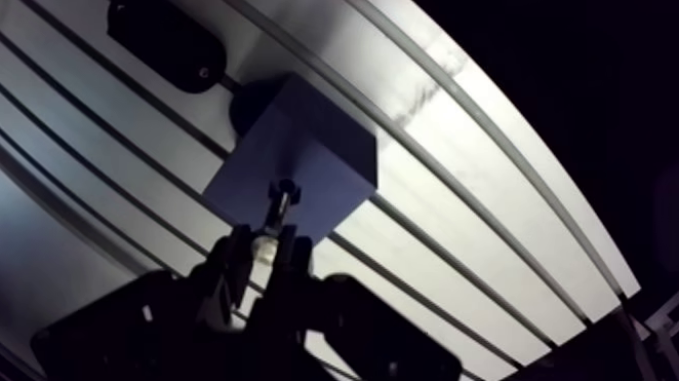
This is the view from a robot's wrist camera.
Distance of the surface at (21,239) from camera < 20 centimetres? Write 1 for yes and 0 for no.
0
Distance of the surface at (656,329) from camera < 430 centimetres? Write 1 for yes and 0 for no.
1
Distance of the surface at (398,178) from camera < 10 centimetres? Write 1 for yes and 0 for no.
0
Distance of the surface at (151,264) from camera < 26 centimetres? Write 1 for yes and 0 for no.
0
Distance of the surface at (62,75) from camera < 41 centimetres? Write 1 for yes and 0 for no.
1
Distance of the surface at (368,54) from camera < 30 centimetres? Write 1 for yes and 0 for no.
1
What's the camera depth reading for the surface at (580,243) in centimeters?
30.9 centimetres.
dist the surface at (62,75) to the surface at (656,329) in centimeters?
285.6 centimetres.
